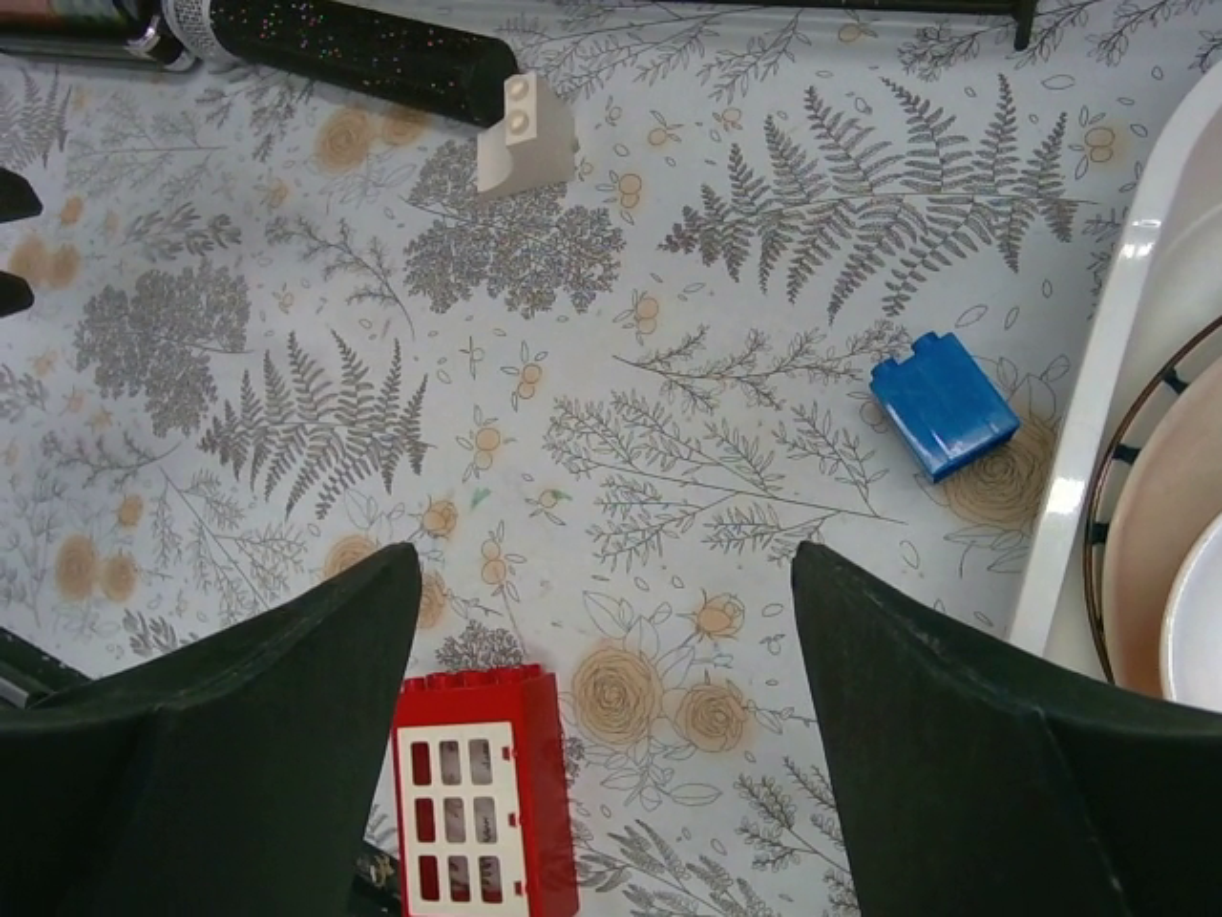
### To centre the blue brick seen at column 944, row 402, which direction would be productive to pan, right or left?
Right.

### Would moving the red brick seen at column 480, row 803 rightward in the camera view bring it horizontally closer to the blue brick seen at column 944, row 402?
Yes.

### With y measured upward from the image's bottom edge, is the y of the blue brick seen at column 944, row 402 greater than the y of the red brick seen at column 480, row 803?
Yes.

